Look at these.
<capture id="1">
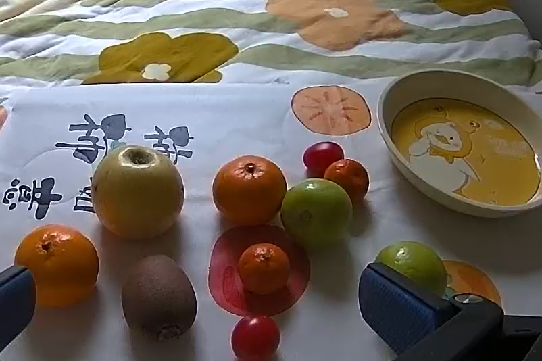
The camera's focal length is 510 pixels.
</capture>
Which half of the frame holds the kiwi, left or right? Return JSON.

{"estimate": "left"}

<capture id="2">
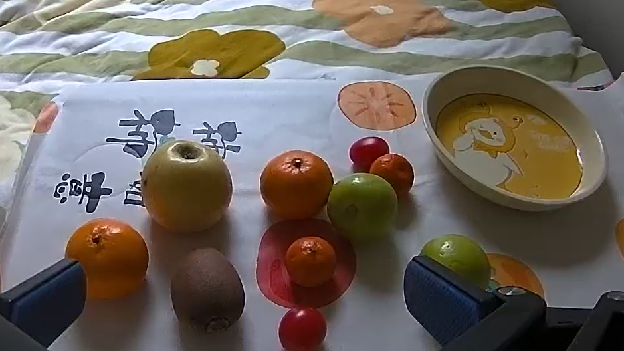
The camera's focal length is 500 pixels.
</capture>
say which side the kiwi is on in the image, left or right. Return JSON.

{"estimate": "left"}

